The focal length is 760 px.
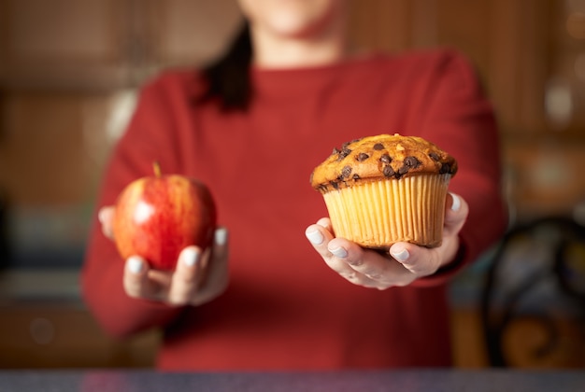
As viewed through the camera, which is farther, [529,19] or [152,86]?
[529,19]

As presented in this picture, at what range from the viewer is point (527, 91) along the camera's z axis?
2848mm

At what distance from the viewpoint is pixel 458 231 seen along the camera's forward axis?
0.62 m

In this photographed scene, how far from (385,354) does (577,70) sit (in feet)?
7.54

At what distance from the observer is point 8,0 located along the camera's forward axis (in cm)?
270

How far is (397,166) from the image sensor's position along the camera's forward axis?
55cm

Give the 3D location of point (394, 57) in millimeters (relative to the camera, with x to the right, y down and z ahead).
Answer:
(141, -191, 1045)

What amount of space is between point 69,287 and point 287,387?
63.1 inches

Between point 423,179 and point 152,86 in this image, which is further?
point 152,86

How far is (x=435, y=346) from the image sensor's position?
37.1 inches

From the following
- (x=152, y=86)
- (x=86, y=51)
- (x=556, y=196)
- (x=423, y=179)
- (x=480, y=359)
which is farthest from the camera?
(x=556, y=196)

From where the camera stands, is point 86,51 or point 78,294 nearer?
point 78,294

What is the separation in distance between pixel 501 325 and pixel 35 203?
6.99 feet

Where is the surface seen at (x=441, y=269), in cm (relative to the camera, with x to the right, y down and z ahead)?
(12, 6, 63)

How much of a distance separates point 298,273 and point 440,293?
0.20m

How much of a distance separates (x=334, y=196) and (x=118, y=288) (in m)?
0.37

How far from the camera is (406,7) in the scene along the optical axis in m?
2.78

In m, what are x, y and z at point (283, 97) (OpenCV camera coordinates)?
(-0.01, -0.13, 1.00)

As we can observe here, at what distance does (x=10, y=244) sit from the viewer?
285 cm

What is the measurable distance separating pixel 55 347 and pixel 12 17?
48.2 inches

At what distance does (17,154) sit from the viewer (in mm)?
2926

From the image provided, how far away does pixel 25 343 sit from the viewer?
2182mm

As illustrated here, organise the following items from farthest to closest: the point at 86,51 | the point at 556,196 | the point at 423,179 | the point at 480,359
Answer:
1. the point at 556,196
2. the point at 86,51
3. the point at 480,359
4. the point at 423,179
